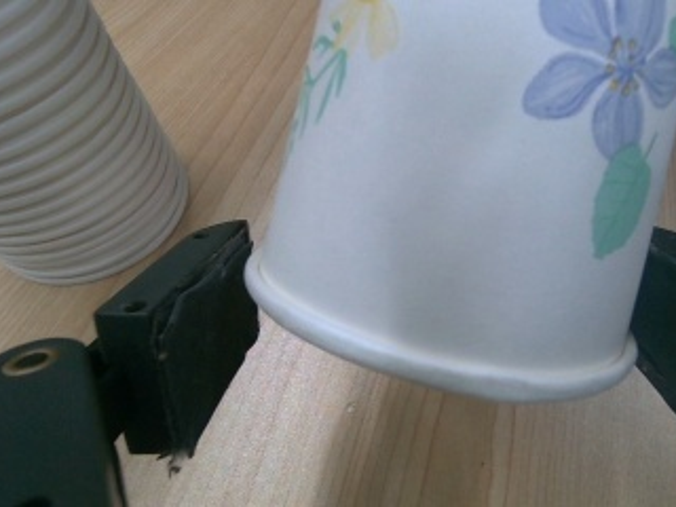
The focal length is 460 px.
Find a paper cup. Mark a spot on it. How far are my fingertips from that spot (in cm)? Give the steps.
Where the fingertips would meet: pixel (444, 284), depth ≈ 11.4 cm
Paper cup: pixel (446, 260), depth ≈ 6.2 cm
Forward = object depth - fingertip depth = 6.2 - 11.4 = -5.2 cm
Right of the fingertips ≈ -0.4 cm
Down from the fingertips ≈ -0.6 cm
Total distance = √(forward² + right² + down²) = √((-5.2)² + (-0.4)² + (-0.6)²) = 5.2 cm
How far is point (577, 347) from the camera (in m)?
0.07
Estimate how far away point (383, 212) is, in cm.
6.3
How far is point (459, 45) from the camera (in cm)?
5.6
